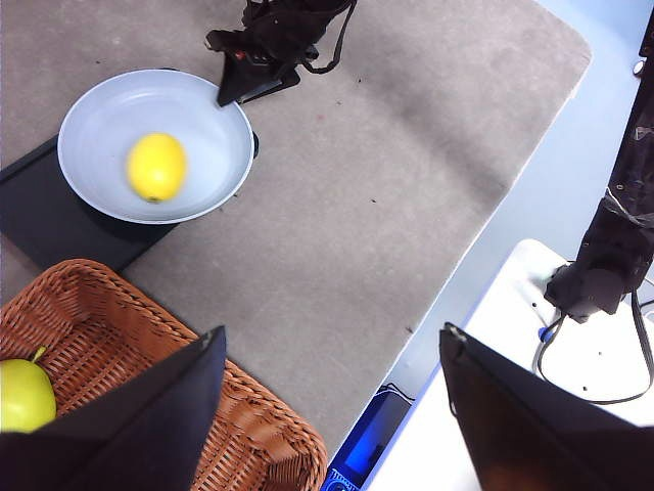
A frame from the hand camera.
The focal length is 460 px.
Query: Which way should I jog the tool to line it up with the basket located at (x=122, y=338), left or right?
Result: Left.
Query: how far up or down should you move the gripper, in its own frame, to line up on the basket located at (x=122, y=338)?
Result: Down: 165 millimeters.
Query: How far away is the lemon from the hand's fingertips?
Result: Around 418 millimeters.
